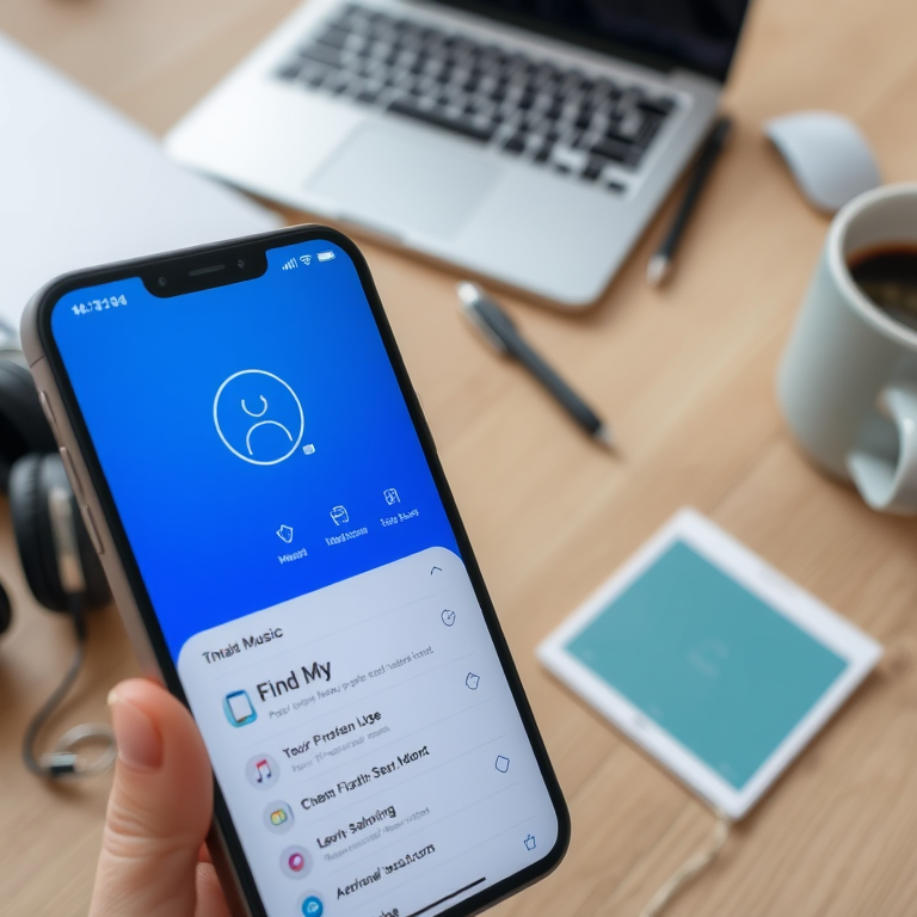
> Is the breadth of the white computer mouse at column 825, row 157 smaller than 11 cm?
yes
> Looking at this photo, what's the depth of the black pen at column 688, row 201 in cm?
approximately 82.3 cm
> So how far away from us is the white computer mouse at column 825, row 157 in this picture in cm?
approximately 83.1 cm
